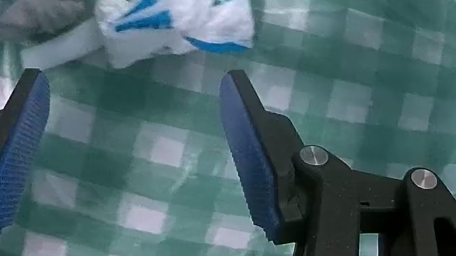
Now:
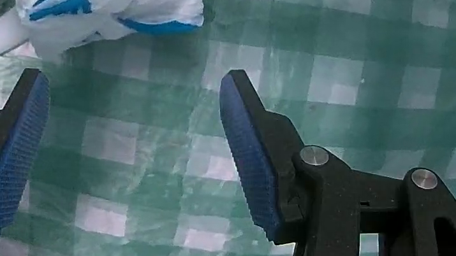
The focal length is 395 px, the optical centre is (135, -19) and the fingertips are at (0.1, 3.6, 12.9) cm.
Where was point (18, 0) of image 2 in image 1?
[98, 14]
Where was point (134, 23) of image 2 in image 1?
[198, 41]
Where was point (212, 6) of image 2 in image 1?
[258, 33]
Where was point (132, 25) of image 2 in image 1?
[196, 43]
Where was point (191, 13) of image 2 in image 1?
[244, 37]
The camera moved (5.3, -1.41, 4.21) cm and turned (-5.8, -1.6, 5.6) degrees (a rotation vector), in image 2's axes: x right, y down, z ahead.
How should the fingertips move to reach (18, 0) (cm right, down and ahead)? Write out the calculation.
Match in image 1: (98, 14)
Lens distortion: small
With the camera's turn undone = (98, 14) rotated by (5.8, 1.6, -5.6) degrees = (111, -23)
Disparity in x = 111 - 18 = 93 px
Pixels from centre = 111 - 135 = -24 px
Depth = (focal length × move right - pixels from centre × move ahead) / disparity = (395 × 5.3 - (-24) × 4.21) / 93 = (2093.5 - (-101.04)) / 93 = 2194.54 / 93 = 23.6 cm
Right of the camera ≈ -7.2 cm
Down from the camera ≈ 1.2 cm
From the fingertips = (right, down, depth) - fingertips = (-7.2, 1.2, 23.6) - (0.1, 3.6, 12.9) = (-7.3, -2.4, 10.7) cm
Would closing now pinch that exact spot? no
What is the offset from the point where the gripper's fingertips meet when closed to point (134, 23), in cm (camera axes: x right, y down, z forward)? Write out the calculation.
Match in image 1: (198, 41)
Lens distortion: small
With the camera's turn undone = (198, 41) rotated by (5.8, 1.6, -5.6) degrees = (212, -6)
Disparity in x = 212 - 134 = 78 px
Pixels from centre = 212 - 135 = 77 px
Depth = (focal length × move right - pixels from centre × move ahead) / disparity = (395 × 5.3 - 77 × 4.21) / 78 = (2093.5 - 324.17) / 78 = 1769.33 / 78 = 22.7 cm
Right of the camera = (x - centre x) × depth / focal length = (134 - 135) × 22.7 / 395 = -0.1 cm
Down from the camera = (y - centre y) × depth / focal length = (23 - (-19)) × 22.7 / 395 = 2.4 cm
From the fingertips = (right, down, depth) - fingertips = (-0.1, 2.4, 22.7) - (0.1, 3.6, 12.9) = (-0.2, -1.2, 9.8) cm
Would closing now pinch that exact spot? no
